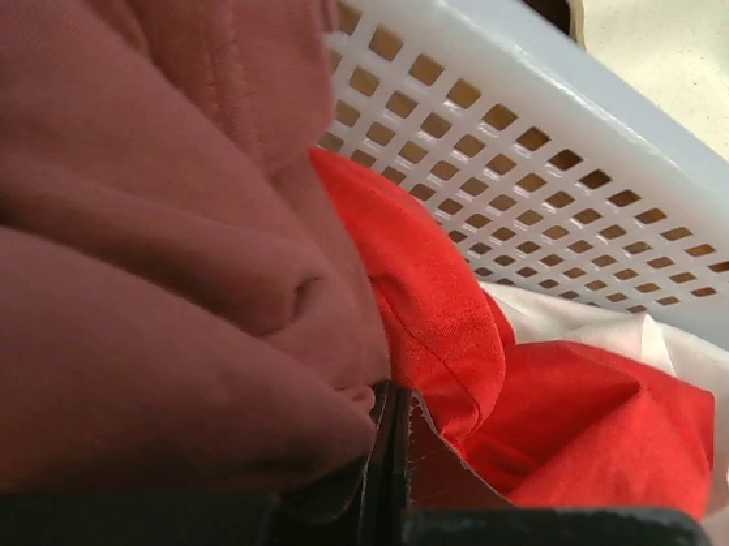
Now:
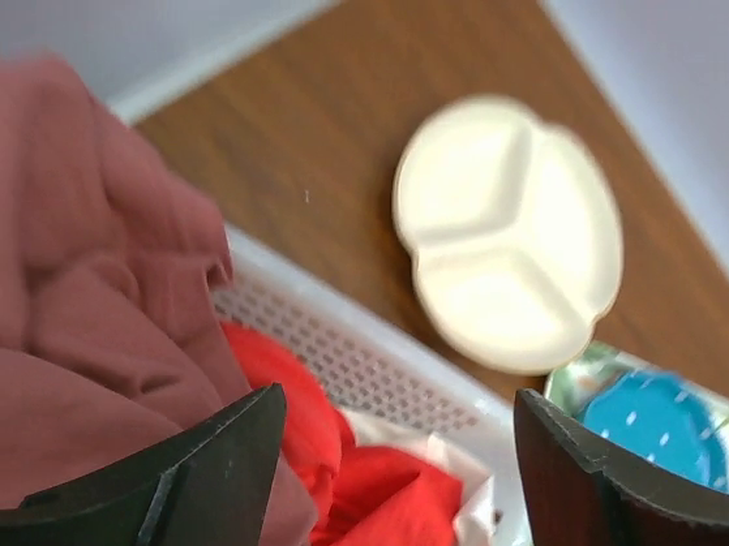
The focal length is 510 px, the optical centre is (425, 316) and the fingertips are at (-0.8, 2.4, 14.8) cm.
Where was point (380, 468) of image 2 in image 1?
[558, 383]
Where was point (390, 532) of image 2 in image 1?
[588, 495]
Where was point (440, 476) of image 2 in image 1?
[672, 388]
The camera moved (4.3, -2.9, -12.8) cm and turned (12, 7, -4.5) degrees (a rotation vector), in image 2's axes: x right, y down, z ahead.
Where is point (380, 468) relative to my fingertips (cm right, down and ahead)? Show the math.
Same point in image 1: (558, 383)
Lens distortion: small
With the camera's turn undone = (558, 383) rotated by (-12, -7, 4.5) degrees = (488, 502)
Parallax in x = 488 - 380 = 108 px
Pixels from centre = 488 - 425 = 63 px
Depth = (focal length * move right - pixels from centre * move ahead) / parallax = (510 * 4.3 - 63 * (-12.8)) / 108 = (2193 - (-806.4)) / 108 = 2999.4 / 108 = 27.8 cm
Right of the camera = (x - centre x) * depth / focal length = (380 - 425) * 27.8 / 510 = -2.5 cm
Down from the camera = (y - centre y) * depth / focal length = (468 - 316) * 27.8 / 510 = 8.3 cm
Offset = (right, down, depth) - fingertips = (-2.5, 8.3, 27.8) - (-0.8, 2.4, 14.8) = (-1.7, 5.9, 13.0) cm
Between the fingers? no
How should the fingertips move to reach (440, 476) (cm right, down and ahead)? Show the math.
Same point in image 1: (672, 388)
Lens distortion: small
With the camera's turn undone = (672, 388) rotated by (-12, -7, 4.5) degrees = (600, 513)
Parallax in x = 600 - 440 = 160 px
Pixels from centre = 600 - 425 = 175 px
Depth = (focal length * move right - pixels from centre * move ahead) / parallax = (510 * 4.3 - 175 * (-12.8)) / 160 = (2193 - (-2240)) / 160 = 4433 / 160 = 27.7 cm
Right of the camera = (x - centre x) * depth / focal length = (440 - 425) * 27.7 / 510 = 0.8 cm
Down from the camera = (y - centre y) * depth / focal length = (476 - 316) * 27.7 / 510 = 8.7 cm
Offset = (right, down, depth) - fingertips = (0.8, 8.7, 27.7) - (-0.8, 2.4, 14.8) = (1.6, 6.3, 12.9) cm
Between the fingers? no
